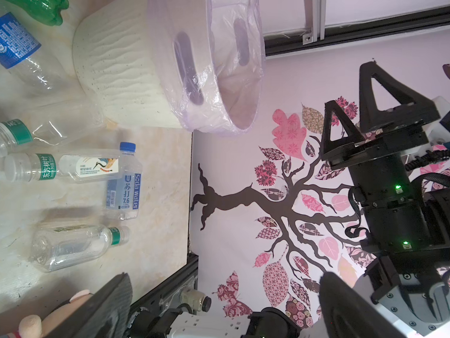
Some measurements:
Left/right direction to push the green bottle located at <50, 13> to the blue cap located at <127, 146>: right.
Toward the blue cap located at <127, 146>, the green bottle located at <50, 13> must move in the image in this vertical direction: down.
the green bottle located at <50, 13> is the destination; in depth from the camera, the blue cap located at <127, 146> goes closer
